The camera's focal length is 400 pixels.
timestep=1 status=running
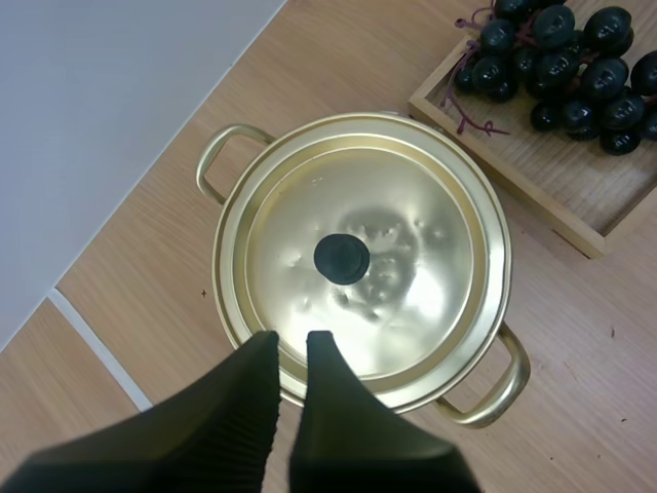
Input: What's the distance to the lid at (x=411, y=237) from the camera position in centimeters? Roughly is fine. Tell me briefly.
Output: 22 cm or so.
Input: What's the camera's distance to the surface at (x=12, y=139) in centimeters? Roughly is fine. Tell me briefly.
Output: Roughly 25 cm.
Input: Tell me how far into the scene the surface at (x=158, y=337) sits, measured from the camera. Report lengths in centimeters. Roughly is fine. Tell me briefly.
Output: Looks like 33 cm.
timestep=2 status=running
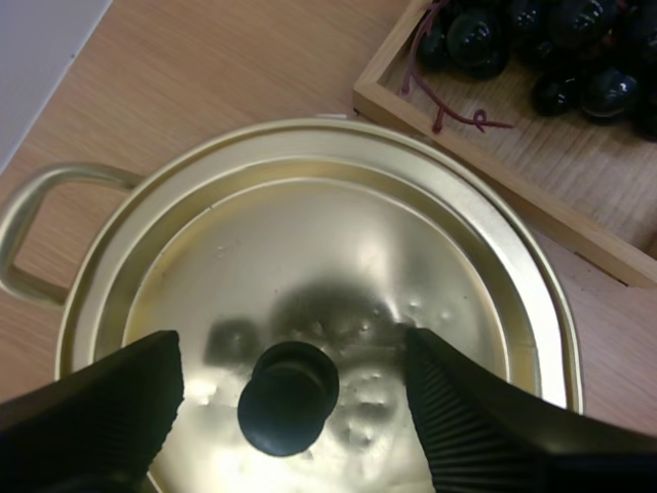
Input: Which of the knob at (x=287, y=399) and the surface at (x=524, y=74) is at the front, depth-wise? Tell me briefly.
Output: The knob at (x=287, y=399) is closer.
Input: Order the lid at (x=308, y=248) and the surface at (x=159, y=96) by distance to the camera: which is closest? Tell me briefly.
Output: The lid at (x=308, y=248) is closer to the camera.
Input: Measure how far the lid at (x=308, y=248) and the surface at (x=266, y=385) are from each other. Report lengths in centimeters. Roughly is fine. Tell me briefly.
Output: About 5 cm.
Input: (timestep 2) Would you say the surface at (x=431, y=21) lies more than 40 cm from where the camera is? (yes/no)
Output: no
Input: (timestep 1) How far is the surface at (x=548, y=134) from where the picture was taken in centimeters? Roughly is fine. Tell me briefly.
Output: It's about 27 cm away.
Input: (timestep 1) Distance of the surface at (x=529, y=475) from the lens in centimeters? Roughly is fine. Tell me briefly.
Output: It's about 26 cm away.
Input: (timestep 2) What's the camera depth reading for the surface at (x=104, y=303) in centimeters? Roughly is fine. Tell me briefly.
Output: It's roughly 14 cm from the lens.
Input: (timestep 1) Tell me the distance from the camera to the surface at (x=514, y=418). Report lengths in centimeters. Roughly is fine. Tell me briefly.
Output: Its depth is about 26 cm.
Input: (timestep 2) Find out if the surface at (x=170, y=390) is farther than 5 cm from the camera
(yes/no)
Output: yes
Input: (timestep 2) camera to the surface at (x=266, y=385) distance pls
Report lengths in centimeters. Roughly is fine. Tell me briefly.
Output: It's 10 cm away.
